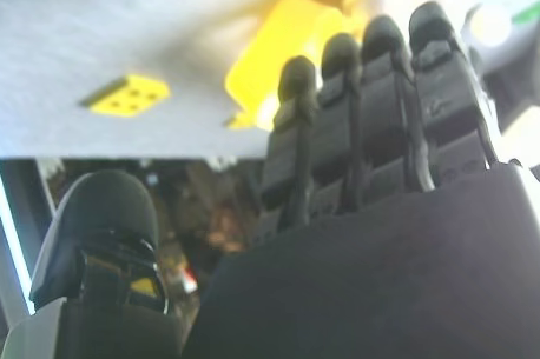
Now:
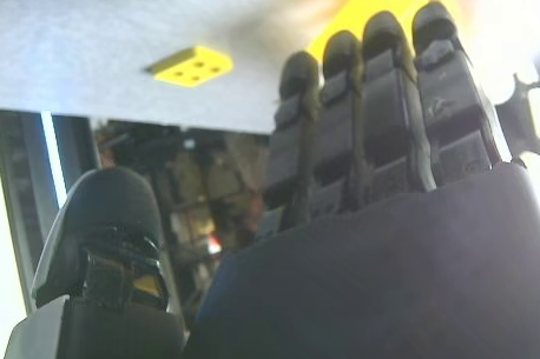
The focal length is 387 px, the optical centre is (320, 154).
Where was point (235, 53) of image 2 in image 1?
[169, 79]
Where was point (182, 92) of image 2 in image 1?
[122, 123]
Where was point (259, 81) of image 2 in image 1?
[201, 105]
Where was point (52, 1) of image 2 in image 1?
out of view
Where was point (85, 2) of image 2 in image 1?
[6, 42]
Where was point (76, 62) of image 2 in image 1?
[7, 103]
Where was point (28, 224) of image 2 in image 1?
out of view
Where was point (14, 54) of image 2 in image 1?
out of view
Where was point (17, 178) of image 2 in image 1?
out of view
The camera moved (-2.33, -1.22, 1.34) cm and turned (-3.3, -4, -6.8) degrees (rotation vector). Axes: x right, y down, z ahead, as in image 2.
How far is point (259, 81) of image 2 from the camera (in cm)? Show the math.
In image 1: (201, 105)
Lens distortion: small
Without the rotation = (201, 105) rotated by (3.3, 4, 6.8) degrees = (237, 71)
Disparity in x = 237 - 259 = -22 px
Pixels from centre = 237 - 320 = -83 px
Depth = (focal length * move right - pixels from centre * move ahead) / disparity = (387 * (-2.33) - (-83) * 1.34) / (-22) = (-901.71 - (-111.22)) / (-22) = -790.49 / (-22) = 35.9 cm
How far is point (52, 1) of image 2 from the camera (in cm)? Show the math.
In image 1: out of view, so can't triangulate
Estimated depth ≈ 18.3 cm
